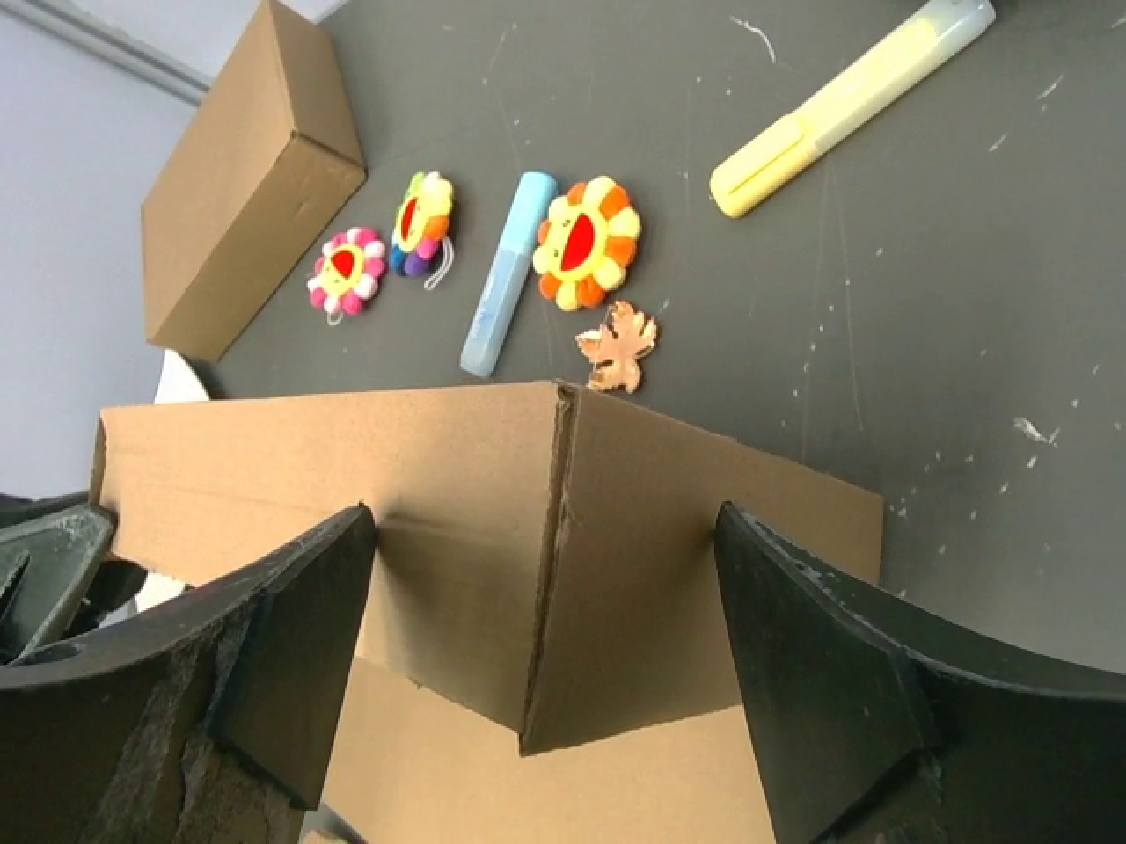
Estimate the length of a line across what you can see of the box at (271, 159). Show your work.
Actual size ~ 29.6 cm
Edges: (161, 345), (333, 55)
Size in pixels = sqrt((333 - 161)**2 + (345 - 55)**2) = 337 px
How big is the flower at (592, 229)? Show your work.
Actual size ~ 6.7 cm
Edges: (560, 306), (613, 181)
Size in pixels = sqrt((613 - 560)**2 + (306 - 181)**2) = 136 px
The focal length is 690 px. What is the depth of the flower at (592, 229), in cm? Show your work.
Depth = focal length * actual size / size in pixels = 690 * 6.7 / 136 = 34.0 cm
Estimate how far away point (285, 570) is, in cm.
10.3
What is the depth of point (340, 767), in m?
0.433
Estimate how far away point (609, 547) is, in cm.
12.7
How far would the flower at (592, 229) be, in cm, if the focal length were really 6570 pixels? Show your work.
Depth = focal length * actual size / size in pixels = 6570 * 6.7 / 136 = 323.7 cm
